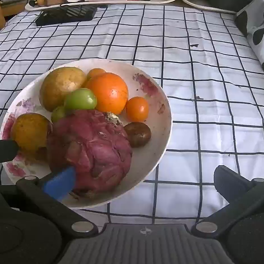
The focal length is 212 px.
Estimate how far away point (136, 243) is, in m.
0.050
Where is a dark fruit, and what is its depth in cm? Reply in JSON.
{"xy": [138, 133], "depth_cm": 21.7}
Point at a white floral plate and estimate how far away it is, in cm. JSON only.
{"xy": [159, 117], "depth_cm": 24.1}
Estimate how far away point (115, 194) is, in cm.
17.2
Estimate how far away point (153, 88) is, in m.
0.258
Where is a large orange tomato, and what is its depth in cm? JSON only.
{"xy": [110, 91], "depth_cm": 22.6}
